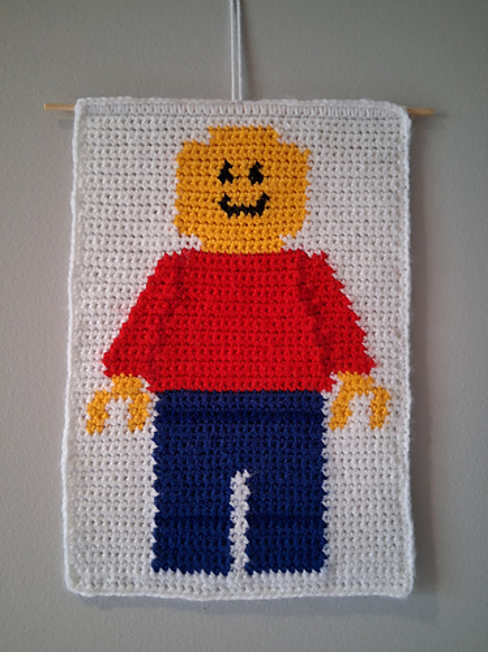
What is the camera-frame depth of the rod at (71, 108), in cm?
40.0
